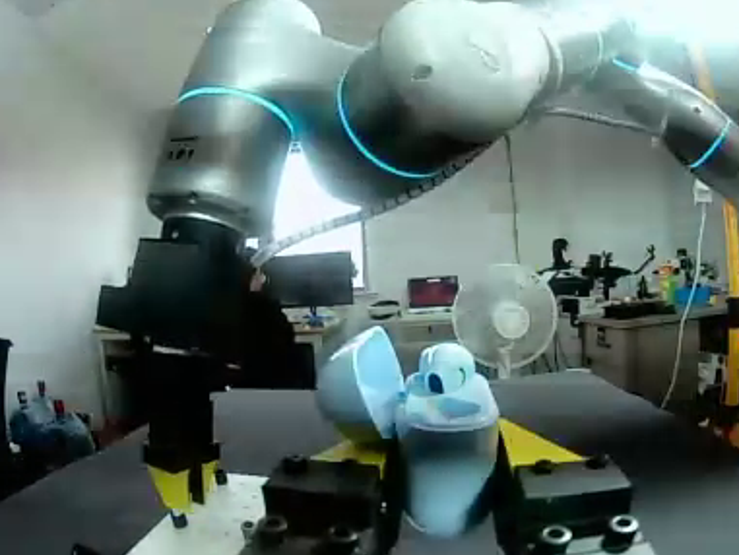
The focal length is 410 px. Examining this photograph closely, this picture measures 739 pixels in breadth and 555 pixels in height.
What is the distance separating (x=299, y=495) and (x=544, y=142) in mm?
2936

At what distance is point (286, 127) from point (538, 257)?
256.9 centimetres

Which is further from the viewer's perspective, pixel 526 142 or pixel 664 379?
pixel 526 142

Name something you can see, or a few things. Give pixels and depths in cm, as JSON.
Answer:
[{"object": "blue case", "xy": [445, 412], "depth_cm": 10.4}]

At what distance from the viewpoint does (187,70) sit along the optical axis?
2461 mm

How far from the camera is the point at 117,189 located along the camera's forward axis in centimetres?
263.6

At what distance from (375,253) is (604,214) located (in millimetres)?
1624

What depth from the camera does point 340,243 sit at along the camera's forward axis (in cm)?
283.8

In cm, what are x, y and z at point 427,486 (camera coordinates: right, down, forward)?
(1.4, 5.8, 10.2)

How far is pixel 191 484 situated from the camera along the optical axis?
231 millimetres

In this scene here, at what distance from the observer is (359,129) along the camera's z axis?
239 mm

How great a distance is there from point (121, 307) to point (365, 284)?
2536 millimetres

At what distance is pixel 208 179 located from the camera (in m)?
0.23

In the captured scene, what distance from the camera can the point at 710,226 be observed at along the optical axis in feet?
7.44

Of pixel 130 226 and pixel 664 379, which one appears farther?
pixel 130 226

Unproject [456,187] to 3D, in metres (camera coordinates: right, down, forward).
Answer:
(0.585, -0.617, 2.691)

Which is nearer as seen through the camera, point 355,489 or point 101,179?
point 355,489

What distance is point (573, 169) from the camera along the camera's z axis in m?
2.52
